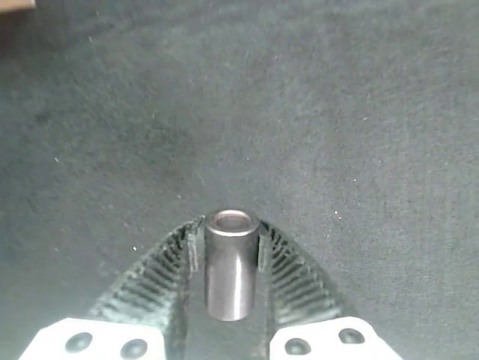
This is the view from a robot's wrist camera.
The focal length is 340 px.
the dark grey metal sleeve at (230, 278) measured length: 4.1 cm.
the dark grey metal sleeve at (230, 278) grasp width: 1.9 cm.
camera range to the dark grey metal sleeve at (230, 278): 12.1 cm.
